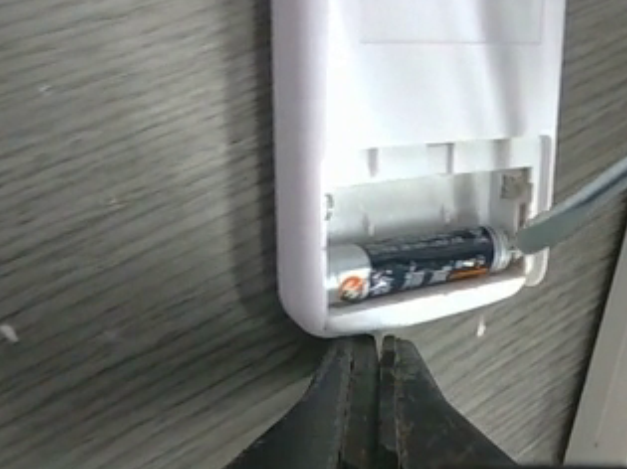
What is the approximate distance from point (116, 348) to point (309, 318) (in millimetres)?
32

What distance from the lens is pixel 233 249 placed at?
135 millimetres

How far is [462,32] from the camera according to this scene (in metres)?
0.130

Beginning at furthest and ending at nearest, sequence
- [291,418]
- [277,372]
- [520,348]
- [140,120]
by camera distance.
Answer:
[520,348] → [277,372] → [140,120] → [291,418]

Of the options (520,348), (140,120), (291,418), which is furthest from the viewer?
(520,348)

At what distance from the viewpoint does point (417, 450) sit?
0.088 metres

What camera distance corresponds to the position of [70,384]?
12.7 centimetres

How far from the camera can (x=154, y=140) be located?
12.5 centimetres

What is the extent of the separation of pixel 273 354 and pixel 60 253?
4.2cm

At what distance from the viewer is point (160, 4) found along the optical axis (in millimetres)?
121

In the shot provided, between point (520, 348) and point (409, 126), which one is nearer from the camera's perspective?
point (409, 126)

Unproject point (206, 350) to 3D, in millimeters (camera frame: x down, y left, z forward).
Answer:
(20, 18, 137)

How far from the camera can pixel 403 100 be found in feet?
0.419

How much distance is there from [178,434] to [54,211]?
0.045m

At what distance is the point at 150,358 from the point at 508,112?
0.076 meters

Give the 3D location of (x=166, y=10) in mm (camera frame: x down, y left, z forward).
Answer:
(-34, 22, 122)

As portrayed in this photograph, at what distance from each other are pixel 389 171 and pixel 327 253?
0.68 inches

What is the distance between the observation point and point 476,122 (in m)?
0.136

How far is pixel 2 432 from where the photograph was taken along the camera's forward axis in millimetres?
123

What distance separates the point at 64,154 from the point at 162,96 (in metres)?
0.017

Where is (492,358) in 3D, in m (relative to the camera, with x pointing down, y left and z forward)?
(0.028, -0.040, 0.171)

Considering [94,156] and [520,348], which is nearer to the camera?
[94,156]

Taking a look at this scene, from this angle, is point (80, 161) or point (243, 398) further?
point (243, 398)
